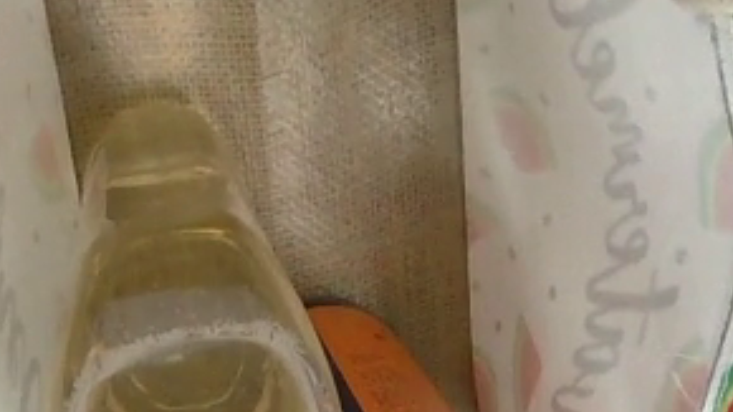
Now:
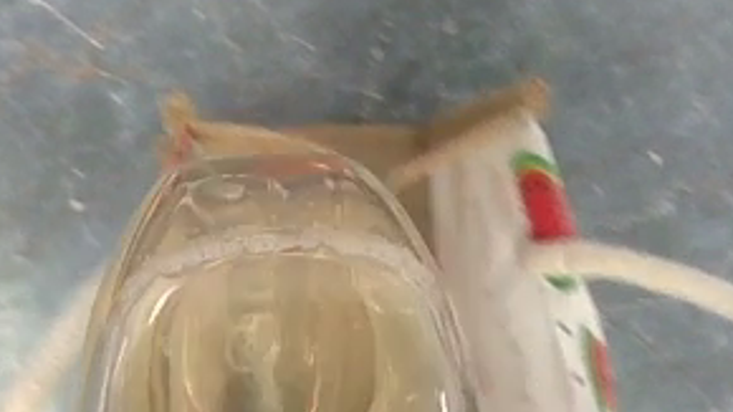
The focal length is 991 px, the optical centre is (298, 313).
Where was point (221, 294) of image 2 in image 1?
moved
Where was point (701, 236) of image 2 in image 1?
out of view
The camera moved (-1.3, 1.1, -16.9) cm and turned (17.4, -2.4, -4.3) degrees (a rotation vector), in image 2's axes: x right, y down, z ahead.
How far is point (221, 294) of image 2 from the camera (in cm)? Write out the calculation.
In image 1: it moved, so can't triangulate
Depth by eye: about 11.6 cm
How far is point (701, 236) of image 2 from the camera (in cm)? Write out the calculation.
In image 1: out of view, so can't triangulate
Depth by eye: about 47.7 cm
